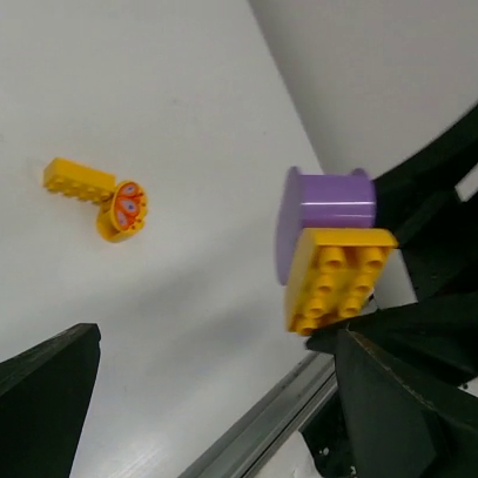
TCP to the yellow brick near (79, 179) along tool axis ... 283 mm
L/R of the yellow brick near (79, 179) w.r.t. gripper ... left
